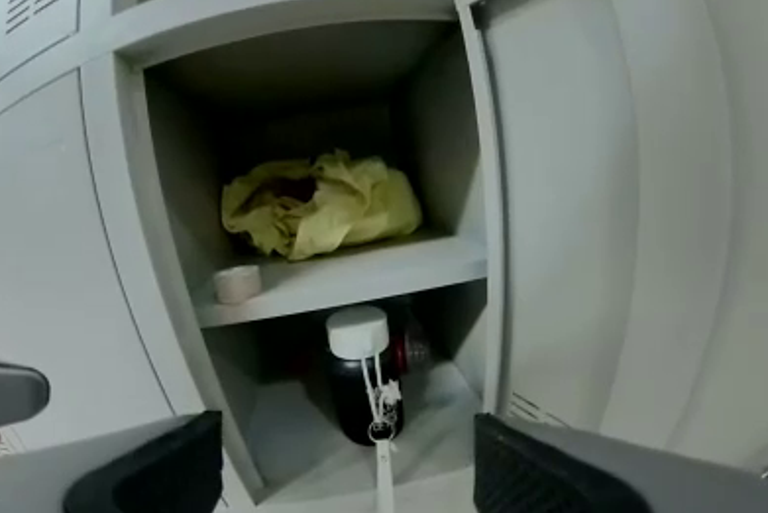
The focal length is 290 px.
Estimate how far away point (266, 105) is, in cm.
44.2
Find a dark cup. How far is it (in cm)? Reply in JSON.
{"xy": [358, 382], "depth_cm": 29.5}
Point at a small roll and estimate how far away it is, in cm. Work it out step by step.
Location: (236, 284)
Opposite edges: (213, 289), (261, 281)
Apparent span = sqrt((261 - 213)**2 + (289 - 281)**2) = 49 px
True span ~ 4.5 cm
Distance = focal length * true span / apparent span = 290 * 4.5 / 49 = 26.6 cm
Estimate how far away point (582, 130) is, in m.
0.130
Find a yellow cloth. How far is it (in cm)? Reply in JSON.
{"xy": [323, 205], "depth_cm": 34.2}
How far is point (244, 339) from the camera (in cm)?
45.0
